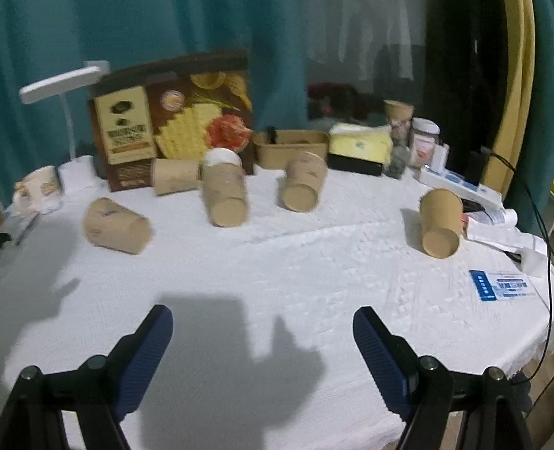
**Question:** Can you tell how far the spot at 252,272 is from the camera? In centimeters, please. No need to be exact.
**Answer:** Roughly 30 cm from the viewpoint.

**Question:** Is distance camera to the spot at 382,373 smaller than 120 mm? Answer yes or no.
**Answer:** Yes.

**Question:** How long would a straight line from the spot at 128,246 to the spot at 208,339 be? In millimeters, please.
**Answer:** Best guess: 176 mm.

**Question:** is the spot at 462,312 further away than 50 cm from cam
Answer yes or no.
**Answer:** No.

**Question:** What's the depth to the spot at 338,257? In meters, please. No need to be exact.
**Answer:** About 0.32 m from the camera.

